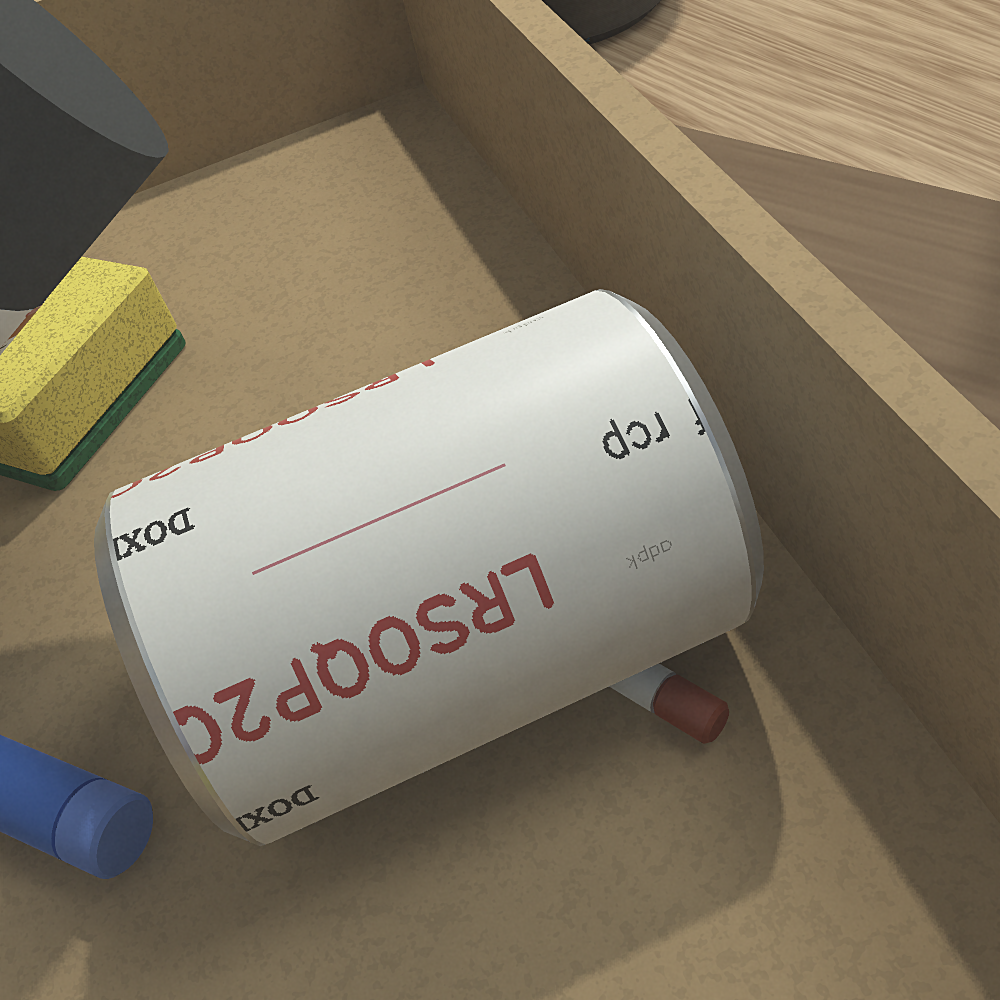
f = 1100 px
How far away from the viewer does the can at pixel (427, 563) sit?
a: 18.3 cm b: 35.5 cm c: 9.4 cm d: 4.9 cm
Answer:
a: 18.3 cm
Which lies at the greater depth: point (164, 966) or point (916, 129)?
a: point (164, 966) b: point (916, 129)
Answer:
b: point (916, 129)
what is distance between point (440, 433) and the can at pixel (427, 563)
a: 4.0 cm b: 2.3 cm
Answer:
b: 2.3 cm
